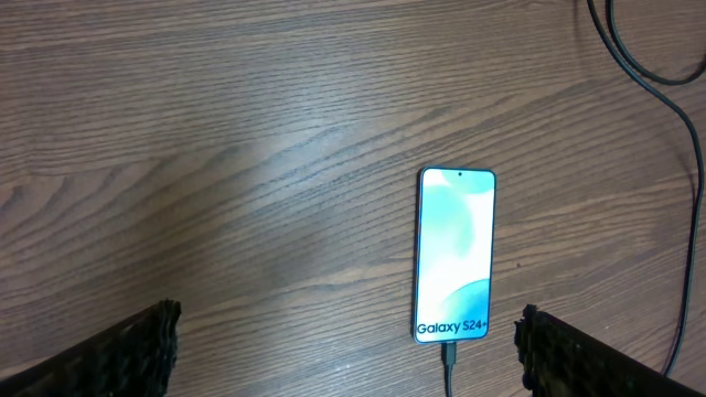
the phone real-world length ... 0.157 meters.
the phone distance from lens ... 0.321 meters.
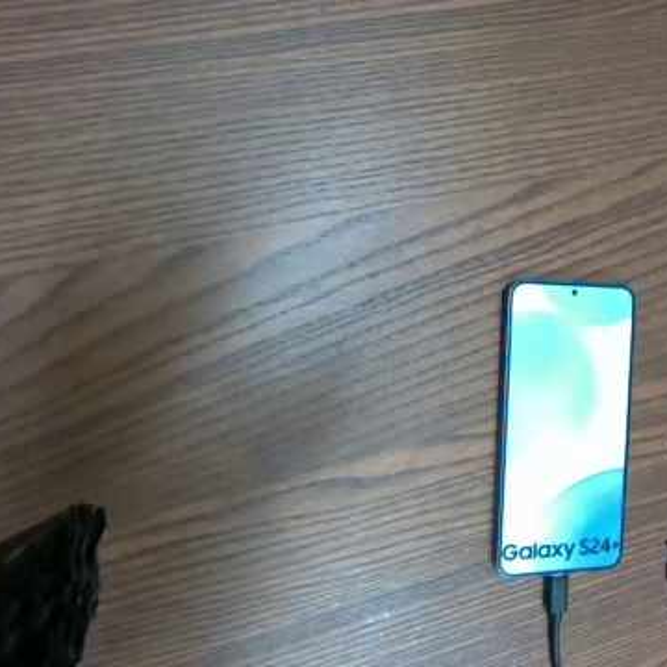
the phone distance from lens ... 0.321 meters.
